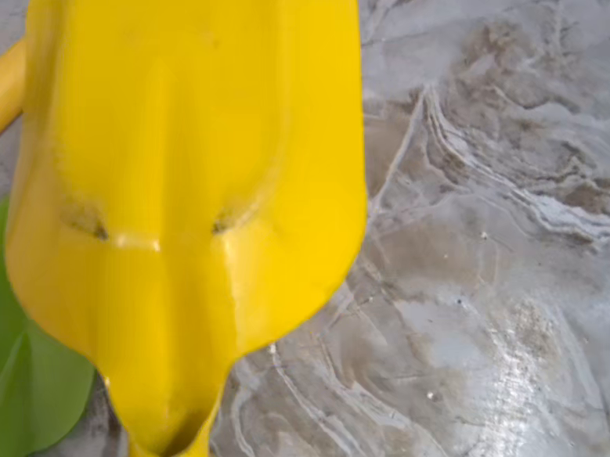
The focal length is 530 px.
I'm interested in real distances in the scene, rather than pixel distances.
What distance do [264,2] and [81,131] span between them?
0.037m

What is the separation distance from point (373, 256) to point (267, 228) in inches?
5.86

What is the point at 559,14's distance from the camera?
268mm

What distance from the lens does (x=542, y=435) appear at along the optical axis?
0.678ft

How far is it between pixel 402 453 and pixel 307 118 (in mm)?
148

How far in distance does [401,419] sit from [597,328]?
7.8 centimetres

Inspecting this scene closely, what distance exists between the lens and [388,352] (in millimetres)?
210

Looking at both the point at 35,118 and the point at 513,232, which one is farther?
the point at 513,232

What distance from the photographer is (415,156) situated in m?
0.240

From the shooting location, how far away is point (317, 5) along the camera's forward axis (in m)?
0.098

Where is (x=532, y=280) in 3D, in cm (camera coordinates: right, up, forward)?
(8.1, -1.9, 22.5)

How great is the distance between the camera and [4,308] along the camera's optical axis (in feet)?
0.628

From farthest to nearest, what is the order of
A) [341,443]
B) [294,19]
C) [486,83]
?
[486,83] > [341,443] > [294,19]

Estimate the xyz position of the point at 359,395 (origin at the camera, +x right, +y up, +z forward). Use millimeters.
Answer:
(18, -58, 204)

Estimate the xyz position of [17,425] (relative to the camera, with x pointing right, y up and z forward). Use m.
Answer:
(-0.109, -0.071, 0.179)

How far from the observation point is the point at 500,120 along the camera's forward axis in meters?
0.248

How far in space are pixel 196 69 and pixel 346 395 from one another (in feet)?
0.491

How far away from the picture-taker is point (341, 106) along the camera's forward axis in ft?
0.312

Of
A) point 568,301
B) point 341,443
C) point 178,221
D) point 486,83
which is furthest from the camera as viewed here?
point 486,83

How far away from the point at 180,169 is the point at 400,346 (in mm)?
154

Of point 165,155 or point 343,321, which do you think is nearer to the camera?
point 165,155

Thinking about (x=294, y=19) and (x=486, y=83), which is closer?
(x=294, y=19)

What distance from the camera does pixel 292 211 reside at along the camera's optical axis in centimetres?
8.1
